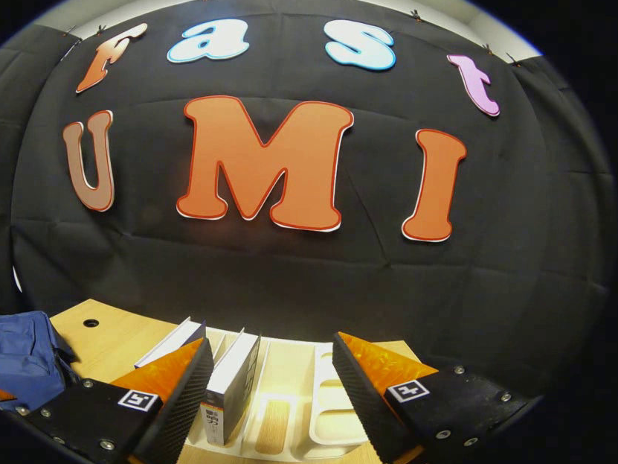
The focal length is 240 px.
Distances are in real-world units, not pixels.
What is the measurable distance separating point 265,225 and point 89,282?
2.051 feet

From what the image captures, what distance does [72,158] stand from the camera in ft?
1.217

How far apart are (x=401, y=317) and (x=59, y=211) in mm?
1073

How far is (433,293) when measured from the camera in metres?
0.576

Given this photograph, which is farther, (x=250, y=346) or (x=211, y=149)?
(x=211, y=149)

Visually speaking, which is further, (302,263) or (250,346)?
(302,263)

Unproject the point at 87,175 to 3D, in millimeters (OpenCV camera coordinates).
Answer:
(-561, -175, 399)

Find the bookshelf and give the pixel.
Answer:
(305, 414)

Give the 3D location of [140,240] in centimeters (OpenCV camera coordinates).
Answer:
(-40.9, 2.3, 48.0)

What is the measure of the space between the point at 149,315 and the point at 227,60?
838 mm

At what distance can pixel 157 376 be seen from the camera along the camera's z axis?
2.99 inches

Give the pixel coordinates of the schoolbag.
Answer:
[15, 354]

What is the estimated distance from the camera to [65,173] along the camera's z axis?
1.258ft

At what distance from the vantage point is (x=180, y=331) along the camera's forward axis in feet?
0.900

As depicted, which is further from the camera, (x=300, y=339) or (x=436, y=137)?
(x=300, y=339)

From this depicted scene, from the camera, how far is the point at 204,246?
1.629 feet

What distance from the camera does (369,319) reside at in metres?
0.595

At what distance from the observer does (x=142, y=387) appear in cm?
6.3

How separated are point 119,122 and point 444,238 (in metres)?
0.873
